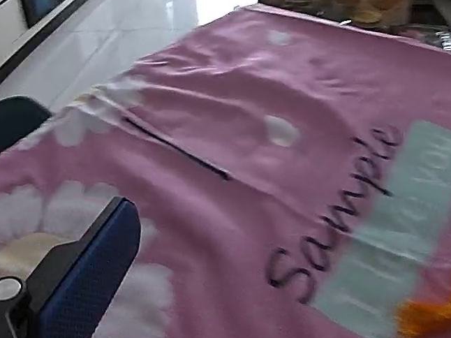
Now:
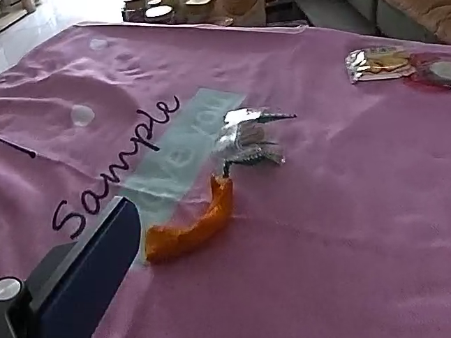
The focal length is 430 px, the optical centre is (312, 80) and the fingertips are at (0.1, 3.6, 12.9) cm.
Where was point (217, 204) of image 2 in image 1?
out of view
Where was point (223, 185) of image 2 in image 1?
out of view
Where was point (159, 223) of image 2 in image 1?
[411, 293]
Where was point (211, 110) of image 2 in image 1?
[438, 151]
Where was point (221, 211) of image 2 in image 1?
out of view
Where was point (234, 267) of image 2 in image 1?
out of view
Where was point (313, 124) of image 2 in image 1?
out of view
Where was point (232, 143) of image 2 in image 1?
out of view
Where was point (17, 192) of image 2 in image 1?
[209, 226]
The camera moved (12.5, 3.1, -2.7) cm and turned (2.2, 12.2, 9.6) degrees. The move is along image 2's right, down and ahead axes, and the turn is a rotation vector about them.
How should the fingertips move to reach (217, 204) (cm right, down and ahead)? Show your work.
Same point in image 1: out of view, so can't triangulate
Depth by eye ≈ 25.4 cm
Right of the camera ≈ -5.9 cm
Down from the camera ≈ 7.6 cm
From the fingertips = (right, down, depth) - fingertips = (-5.9, 7.6, 25.4) - (0.1, 3.6, 12.9) = (-6.0, 4.0, 12.5) cm
Would the fingertips close on that exact spot? no
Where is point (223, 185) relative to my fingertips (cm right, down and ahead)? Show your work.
Same point in image 1: out of view, so can't triangulate
Depth by eye ≈ 26.3 cm
Right of the camera ≈ -5.7 cm
Down from the camera ≈ 6.6 cm
From the fingertips = (right, down, depth) - fingertips = (-5.7, 6.6, 26.3) - (0.1, 3.6, 12.9) = (-5.8, 3.0, 13.4) cm
Would the fingertips close on that exact spot? no
